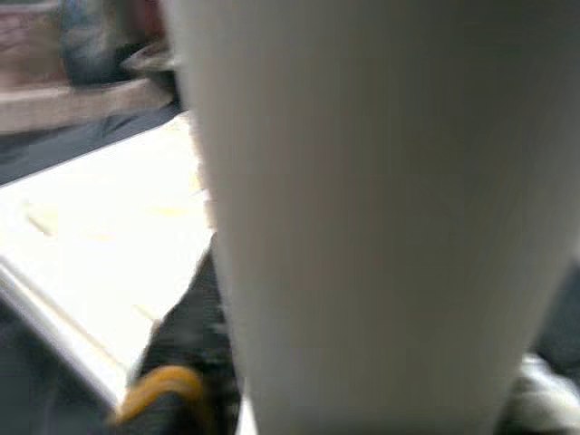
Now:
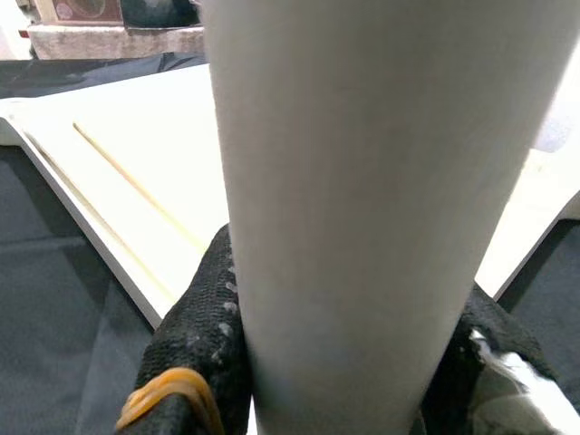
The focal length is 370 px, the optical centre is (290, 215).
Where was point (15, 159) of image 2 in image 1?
out of view
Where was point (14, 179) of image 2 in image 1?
out of view
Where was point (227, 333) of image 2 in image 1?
on the gripper
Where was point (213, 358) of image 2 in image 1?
on the gripper
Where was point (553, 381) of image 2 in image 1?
out of view
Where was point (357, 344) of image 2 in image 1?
out of view
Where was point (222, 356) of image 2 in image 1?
on the gripper
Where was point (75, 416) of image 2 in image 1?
out of view
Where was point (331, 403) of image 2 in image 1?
out of view
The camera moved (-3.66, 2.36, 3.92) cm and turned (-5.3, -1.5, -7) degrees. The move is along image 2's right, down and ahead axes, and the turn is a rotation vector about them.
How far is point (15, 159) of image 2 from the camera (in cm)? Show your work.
Match in image 1: out of view, so can't triangulate
Depth: about 34.9 cm
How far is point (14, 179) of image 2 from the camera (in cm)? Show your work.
Match in image 1: out of view, so can't triangulate
Depth: about 32.4 cm
